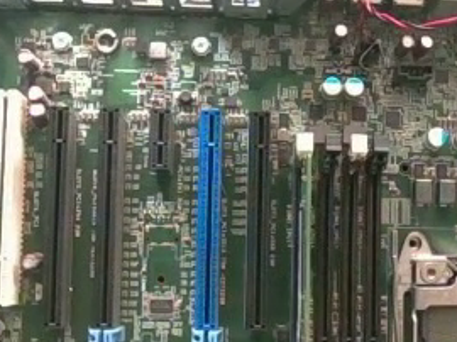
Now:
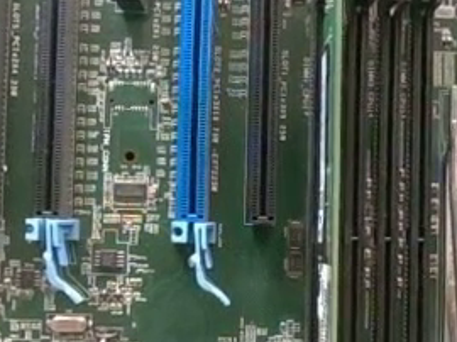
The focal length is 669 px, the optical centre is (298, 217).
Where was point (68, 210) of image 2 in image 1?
[117, 320]
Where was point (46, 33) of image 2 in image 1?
[102, 193]
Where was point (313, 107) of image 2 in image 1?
[294, 241]
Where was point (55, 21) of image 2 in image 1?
[108, 186]
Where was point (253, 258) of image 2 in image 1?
out of view
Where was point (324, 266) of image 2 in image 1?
out of view
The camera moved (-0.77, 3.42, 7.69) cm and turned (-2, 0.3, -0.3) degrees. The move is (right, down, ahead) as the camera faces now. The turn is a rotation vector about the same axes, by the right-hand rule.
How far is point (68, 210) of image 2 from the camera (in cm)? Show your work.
Match in image 1: (117, 320)
Lens distortion: small
Corrected for the turn = (117, 320) rotated by (2, -0.3, 0.3) degrees = (114, 295)
Disparity in y = 295 - 210 = 85 px
Pixels from centre = 295 - 217 = 78 px
Depth = (focal length * move down - pixels from centre * move ahead) / disparity = (669 * 3.42 - 78 * 7.69) / 85 = (2287.98 - 599.82) / 85 = 1688.16 / 85 = 19.9 cm
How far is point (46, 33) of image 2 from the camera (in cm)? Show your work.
Match in image 1: (102, 193)
Lens distortion: small
Corrected for the turn = (102, 193) rotated by (2, -0.3, 0.3) degrees = (98, 168)
Disparity in y = 168 - 33 = 135 px
Pixels from centre = 168 - 217 = -49 px
Depth = (focal length * move down - pixels from centre * move ahead) / disparity = (669 * 3.42 - (-49) * 7.69) / 135 = (2287.98 - (-376.81)) / 135 = 2664.79 / 135 = 19.7 cm
